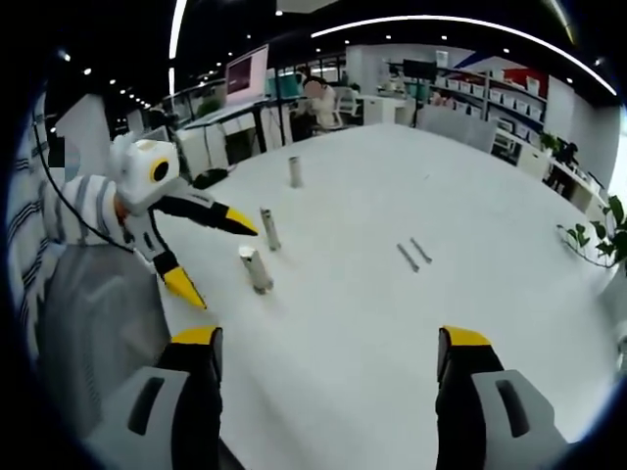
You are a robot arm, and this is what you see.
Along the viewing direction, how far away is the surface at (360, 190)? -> 40.7 cm
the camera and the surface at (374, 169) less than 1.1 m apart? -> yes
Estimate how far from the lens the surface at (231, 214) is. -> 23.6 cm
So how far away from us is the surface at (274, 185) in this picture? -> 44.4 cm
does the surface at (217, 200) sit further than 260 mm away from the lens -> yes
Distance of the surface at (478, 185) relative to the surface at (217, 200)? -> 65.5 cm
